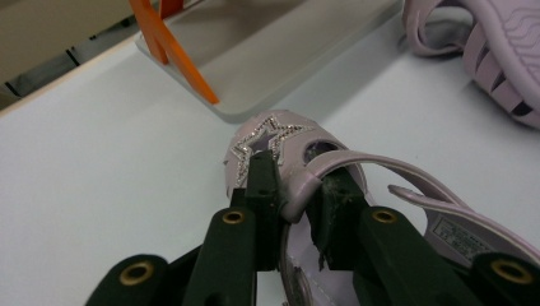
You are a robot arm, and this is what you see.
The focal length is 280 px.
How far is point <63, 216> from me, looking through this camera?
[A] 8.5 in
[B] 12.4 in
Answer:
[A] 8.5 in
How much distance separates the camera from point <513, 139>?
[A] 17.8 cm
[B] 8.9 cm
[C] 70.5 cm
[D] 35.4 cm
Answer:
[A] 17.8 cm
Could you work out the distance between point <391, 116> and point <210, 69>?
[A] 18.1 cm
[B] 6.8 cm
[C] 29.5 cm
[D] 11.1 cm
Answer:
[A] 18.1 cm
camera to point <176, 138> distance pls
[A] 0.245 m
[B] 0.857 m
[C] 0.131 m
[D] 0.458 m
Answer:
[A] 0.245 m
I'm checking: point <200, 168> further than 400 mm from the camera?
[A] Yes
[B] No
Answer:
[B] No
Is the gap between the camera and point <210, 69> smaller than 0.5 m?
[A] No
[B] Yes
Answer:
[B] Yes
